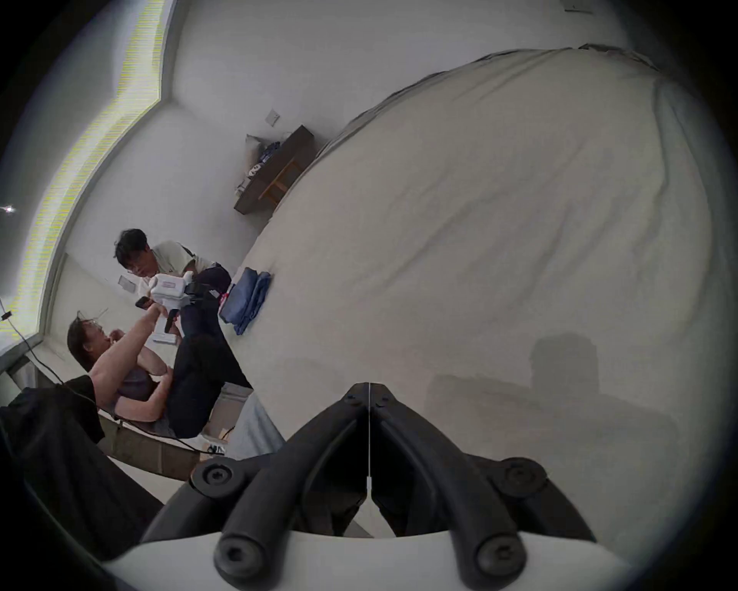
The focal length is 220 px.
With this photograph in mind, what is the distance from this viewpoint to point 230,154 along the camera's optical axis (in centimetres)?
169.5

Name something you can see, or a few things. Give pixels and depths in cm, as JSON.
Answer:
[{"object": "bed sheet", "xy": [500, 240], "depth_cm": 17.8}]

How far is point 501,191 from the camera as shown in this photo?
20.0 centimetres

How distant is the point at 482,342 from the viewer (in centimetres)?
15.2

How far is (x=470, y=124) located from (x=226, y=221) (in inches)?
90.52

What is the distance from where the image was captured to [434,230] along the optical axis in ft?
0.789

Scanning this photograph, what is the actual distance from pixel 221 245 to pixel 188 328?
1.333 m

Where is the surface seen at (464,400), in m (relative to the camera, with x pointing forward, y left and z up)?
(0.139, -0.070, -0.077)

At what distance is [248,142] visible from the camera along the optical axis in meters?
1.530

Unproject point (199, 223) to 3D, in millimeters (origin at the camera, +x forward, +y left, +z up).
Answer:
(1659, 1672, 715)

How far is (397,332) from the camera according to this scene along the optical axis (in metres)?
0.210

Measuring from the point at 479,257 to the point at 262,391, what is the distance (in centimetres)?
37.0

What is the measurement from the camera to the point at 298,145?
54.02 inches

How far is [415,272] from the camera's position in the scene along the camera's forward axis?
0.757 feet

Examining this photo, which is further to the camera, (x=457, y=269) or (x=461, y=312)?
(x=457, y=269)

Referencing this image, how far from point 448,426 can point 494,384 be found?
0.046 m

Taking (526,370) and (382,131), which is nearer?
(526,370)

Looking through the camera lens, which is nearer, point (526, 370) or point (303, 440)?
point (303, 440)
